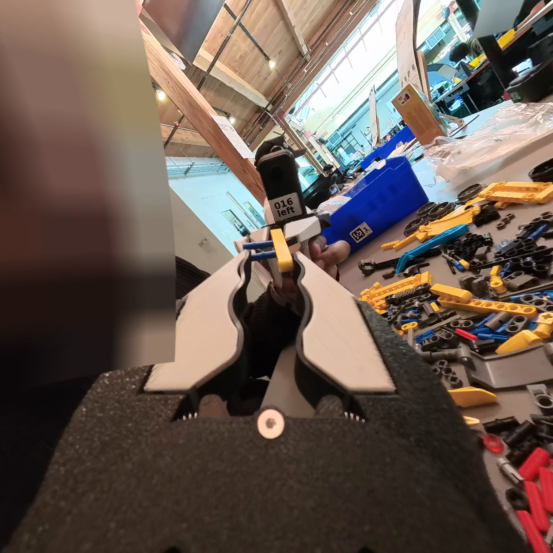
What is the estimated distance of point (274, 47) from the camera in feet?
14.080

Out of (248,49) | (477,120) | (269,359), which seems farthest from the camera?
(248,49)

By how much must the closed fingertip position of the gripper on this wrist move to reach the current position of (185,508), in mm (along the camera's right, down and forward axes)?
(-16, 55, -112)

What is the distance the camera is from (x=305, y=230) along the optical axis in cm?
18.7

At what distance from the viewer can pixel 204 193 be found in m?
4.490

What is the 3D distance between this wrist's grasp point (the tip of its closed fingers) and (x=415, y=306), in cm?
17.2

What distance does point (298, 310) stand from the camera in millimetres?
298

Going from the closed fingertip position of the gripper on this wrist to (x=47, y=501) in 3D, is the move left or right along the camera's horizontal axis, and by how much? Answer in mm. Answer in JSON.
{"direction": "left", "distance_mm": 44}

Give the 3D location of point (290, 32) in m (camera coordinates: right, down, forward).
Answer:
(0.259, -4.517, 4.298)

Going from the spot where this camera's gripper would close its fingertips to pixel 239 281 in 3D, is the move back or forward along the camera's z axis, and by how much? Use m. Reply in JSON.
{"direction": "back", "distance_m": 0.047}

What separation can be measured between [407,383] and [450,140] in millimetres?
539

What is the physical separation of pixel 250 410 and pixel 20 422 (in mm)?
219

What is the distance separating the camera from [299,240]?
17.7 cm

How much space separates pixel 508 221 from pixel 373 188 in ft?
0.813

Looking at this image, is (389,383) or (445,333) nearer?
(389,383)

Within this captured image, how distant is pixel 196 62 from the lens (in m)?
2.988

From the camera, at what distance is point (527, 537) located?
9.3 centimetres

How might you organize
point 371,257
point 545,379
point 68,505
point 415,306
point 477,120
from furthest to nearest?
point 477,120 > point 371,257 > point 415,306 > point 545,379 > point 68,505

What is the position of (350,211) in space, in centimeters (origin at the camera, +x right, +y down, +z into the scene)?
(15.5, -13.6, 48.9)

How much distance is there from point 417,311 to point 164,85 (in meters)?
2.451

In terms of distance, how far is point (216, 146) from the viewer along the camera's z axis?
74.80 inches

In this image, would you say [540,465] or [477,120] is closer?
[540,465]

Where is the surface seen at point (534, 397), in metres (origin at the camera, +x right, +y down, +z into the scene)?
(0.133, 0.063, 0.120)

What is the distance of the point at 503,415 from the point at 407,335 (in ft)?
0.298

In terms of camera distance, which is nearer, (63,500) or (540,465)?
(63,500)

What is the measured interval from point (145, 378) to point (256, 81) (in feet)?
20.206

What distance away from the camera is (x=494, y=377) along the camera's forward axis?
0.472 feet
